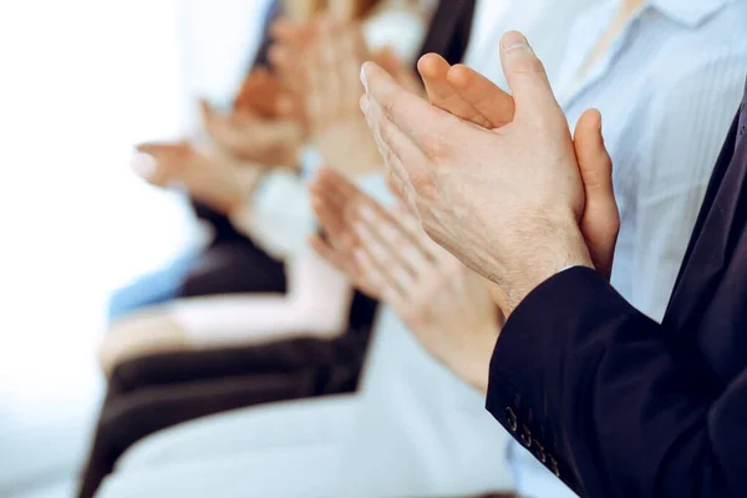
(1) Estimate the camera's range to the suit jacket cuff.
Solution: approximately 34.1 inches
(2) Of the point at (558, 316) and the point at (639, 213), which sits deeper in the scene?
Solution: the point at (639, 213)
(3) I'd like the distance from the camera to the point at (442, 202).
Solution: approximately 36.7 inches
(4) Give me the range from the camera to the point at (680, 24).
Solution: approximately 40.8 inches
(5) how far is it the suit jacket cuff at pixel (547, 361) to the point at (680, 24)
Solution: approximately 12.8 inches
